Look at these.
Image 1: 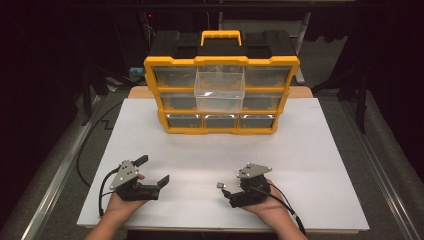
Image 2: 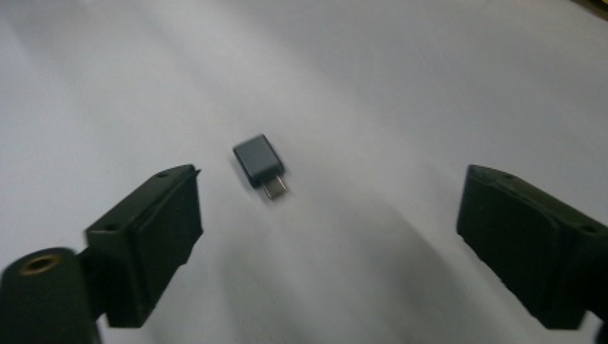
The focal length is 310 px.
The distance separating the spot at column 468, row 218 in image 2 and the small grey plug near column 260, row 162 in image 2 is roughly 0.074m.
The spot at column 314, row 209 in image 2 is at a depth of 0.118m.
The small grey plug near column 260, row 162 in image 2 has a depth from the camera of 0.123m.
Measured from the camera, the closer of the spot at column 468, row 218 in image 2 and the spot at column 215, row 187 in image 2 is the spot at column 468, row 218 in image 2.
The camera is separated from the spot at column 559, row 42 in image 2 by 0.162m.
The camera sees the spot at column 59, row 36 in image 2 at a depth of 0.173m.
